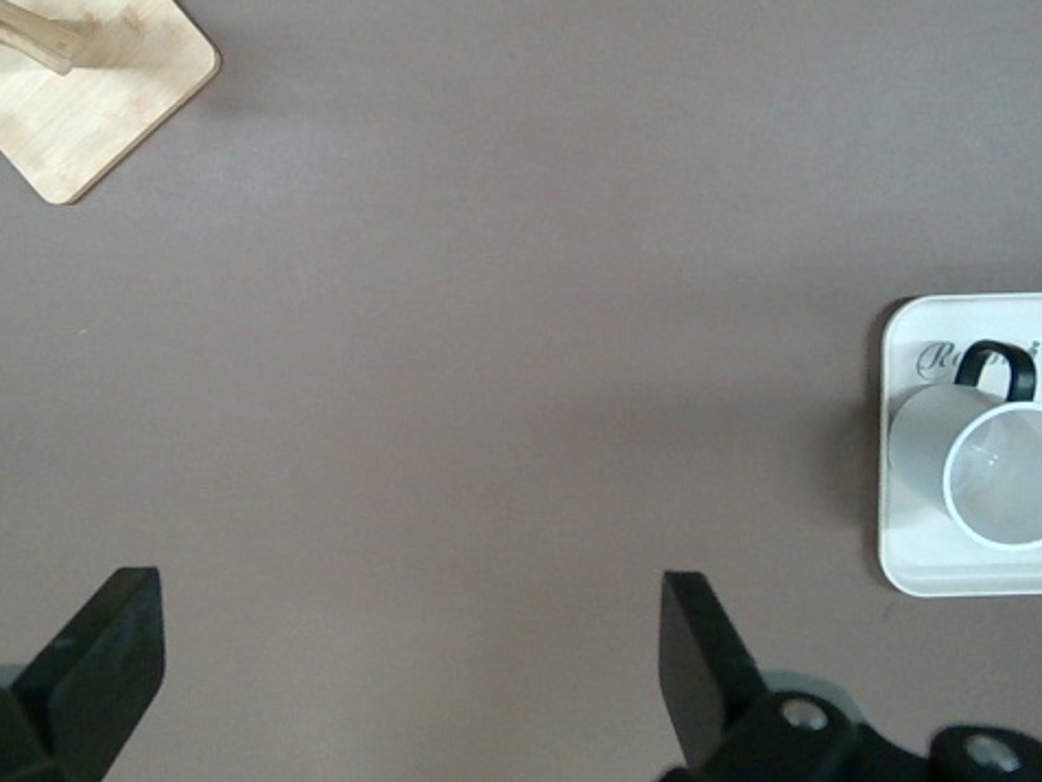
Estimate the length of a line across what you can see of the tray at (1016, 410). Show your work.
Physical span ≈ 21.8 cm
Edges: (1016, 295), (1016, 593)
Span in the image = 593 - 295 = 298 px
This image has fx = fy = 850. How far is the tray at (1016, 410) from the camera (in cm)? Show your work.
Distance from the camera = focal length × physical span / span in the image = 850 × 21.8 / 298 = 62.2 cm
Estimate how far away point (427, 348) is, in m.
0.61
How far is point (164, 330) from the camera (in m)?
0.61
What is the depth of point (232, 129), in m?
0.59
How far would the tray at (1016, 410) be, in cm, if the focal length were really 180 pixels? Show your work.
Distance from the camera = focal length × physical span / span in the image = 180 × 21.8 / 298 = 13.2 cm
